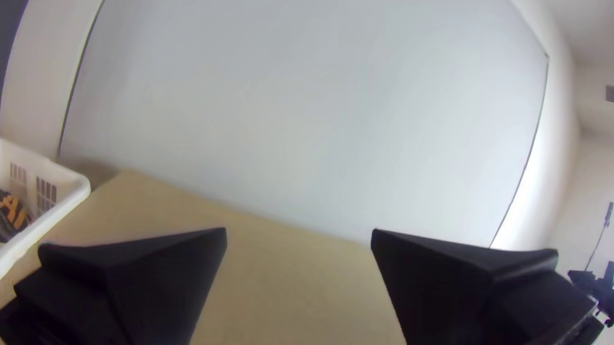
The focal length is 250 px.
depth of the spot at pixel <237, 75>
Answer:
Looks like 23.0 inches.
Range to the spot at pixel <387, 202>?
Answer:
30.6 inches from the camera.
Can you tell me which is farther away, the spot at pixel <205, 260> or the spot at pixel <269, 76>?
Answer:
That's the spot at pixel <269, 76>.
Tell me the distance between the camera and the spot at pixel <386, 340>.
Answer:
The spot at pixel <386, 340> sits about 12.3 inches away.
